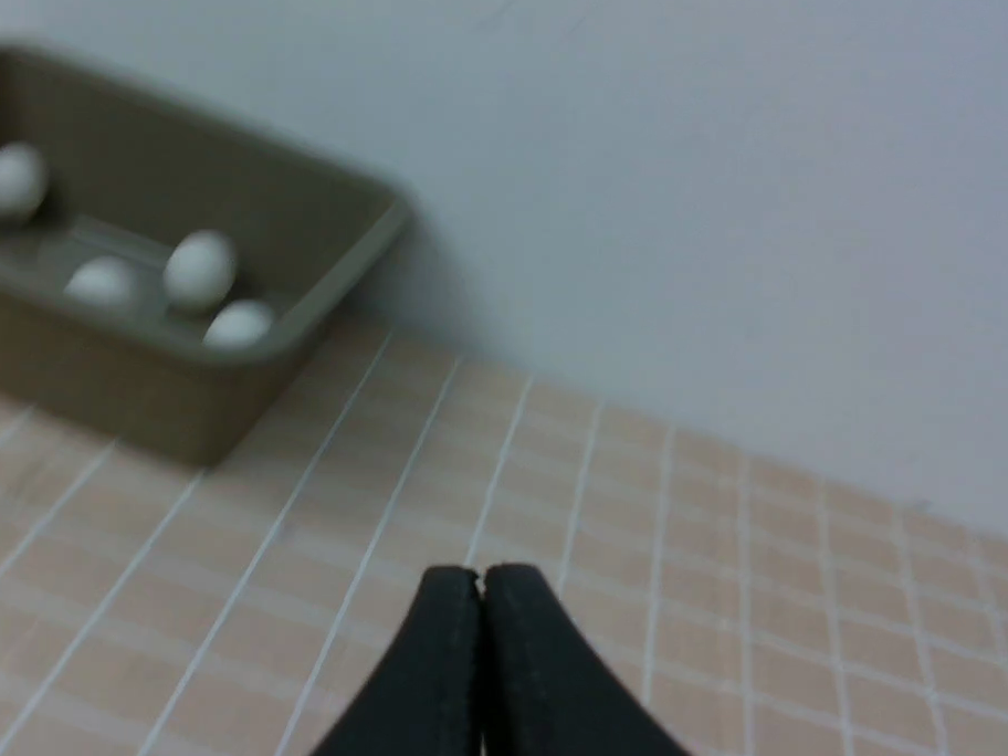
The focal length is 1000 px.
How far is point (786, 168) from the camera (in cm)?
55.3
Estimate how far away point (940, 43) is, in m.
0.50
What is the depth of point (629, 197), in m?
0.59
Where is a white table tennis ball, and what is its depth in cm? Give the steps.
Position in the image: (198, 276)
Opposite edges: (200, 232), (200, 311)
Span in pixels = 311 − 232 = 79 px
True span ≈ 5.0 cm
Depth = focal length × true span ÷ span in pixels = 1000 × 5.0 ÷ 79 = 63.3 cm
